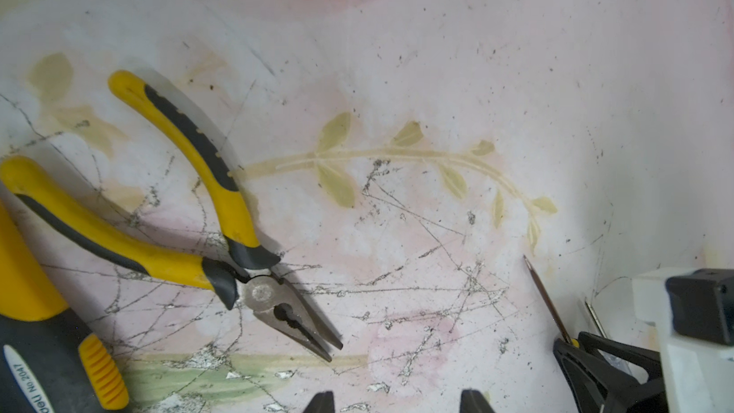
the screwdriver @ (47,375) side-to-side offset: 143 mm left
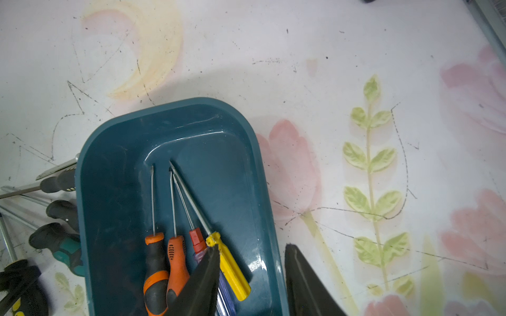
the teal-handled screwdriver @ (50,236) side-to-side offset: 238 mm left
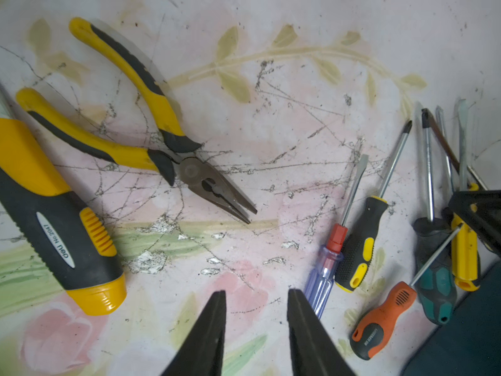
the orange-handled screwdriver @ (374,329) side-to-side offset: 116 mm right
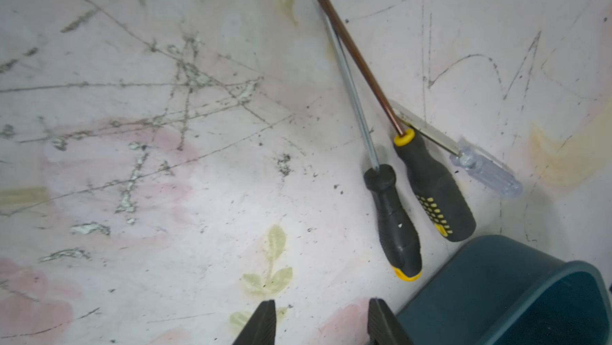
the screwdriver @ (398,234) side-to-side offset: 52 mm right
